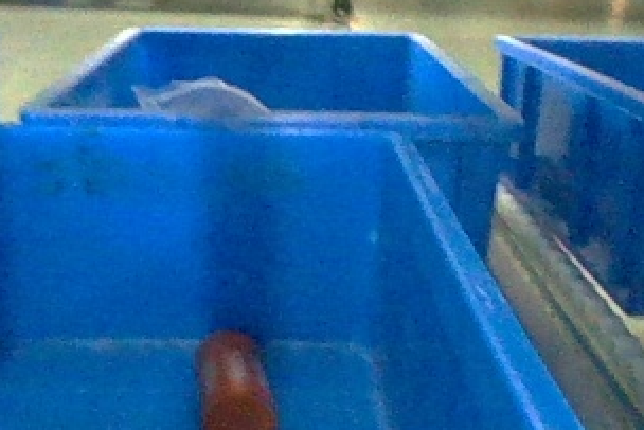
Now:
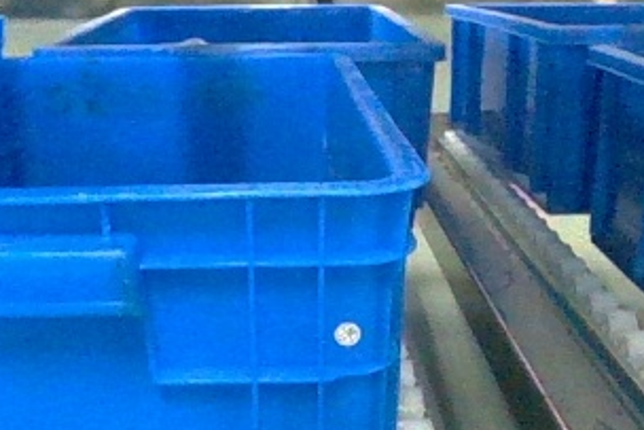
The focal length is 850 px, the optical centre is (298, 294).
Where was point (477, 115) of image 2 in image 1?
[530, 161]
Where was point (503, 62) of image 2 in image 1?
[569, 114]
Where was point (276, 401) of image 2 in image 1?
out of view
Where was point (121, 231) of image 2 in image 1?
out of view
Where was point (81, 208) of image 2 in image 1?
out of view
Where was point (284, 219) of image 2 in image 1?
out of view
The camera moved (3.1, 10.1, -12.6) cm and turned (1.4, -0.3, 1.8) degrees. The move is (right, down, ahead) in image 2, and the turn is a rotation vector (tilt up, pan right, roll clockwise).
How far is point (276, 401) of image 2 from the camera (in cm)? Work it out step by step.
Same point in image 1: out of view, so can't triangulate
Depth ≈ 34.0 cm
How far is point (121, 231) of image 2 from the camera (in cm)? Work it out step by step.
Same point in image 1: out of view, so can't triangulate
Depth ≈ 30.6 cm
